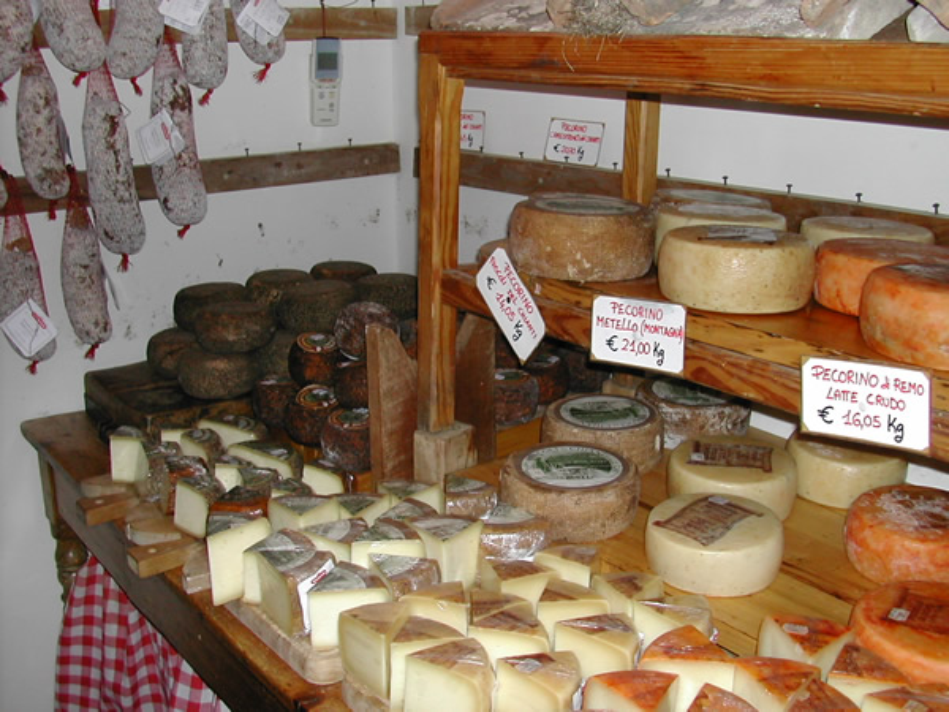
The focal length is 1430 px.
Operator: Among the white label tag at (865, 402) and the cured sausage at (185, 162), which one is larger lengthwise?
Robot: the cured sausage
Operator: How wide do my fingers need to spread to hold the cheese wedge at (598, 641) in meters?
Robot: 0.08 meters
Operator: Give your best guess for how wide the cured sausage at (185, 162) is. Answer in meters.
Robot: 0.07 meters
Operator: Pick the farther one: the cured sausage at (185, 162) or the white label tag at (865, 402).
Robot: the cured sausage
